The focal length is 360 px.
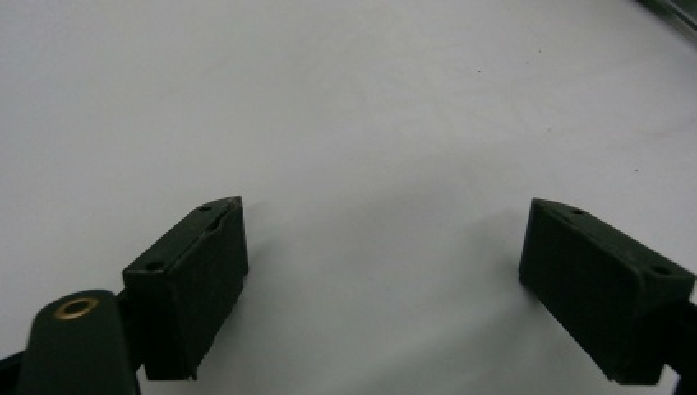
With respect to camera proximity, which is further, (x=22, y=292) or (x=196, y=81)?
(x=196, y=81)

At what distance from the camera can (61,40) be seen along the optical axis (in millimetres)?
167

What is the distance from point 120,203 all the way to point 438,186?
5.17 inches

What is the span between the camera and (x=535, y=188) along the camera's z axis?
0.566 feet

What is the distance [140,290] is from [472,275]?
120mm

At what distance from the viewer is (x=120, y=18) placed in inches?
7.55

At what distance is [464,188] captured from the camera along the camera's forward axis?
169mm

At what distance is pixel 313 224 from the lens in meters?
0.140

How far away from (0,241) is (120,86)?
2.98 inches

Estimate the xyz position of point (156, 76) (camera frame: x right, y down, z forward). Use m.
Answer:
(-0.091, -0.057, 0.168)

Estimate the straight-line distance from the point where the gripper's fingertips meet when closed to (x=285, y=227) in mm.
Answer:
44

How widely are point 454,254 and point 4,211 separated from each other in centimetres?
17.0

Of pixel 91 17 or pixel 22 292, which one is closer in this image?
pixel 22 292

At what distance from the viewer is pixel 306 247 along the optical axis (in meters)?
0.139

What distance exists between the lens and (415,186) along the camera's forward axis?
0.165 meters

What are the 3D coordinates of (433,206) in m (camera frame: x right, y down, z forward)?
(0.038, 0.004, 0.161)

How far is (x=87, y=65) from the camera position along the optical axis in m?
0.161

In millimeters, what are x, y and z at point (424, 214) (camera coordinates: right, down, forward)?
(34, 7, 158)

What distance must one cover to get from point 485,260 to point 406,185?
47 millimetres

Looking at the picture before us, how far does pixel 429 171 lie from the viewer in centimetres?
17.1

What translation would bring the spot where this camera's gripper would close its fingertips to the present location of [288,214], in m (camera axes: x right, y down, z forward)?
(-0.033, -0.001, 0.027)

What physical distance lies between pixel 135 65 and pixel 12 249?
9.4cm
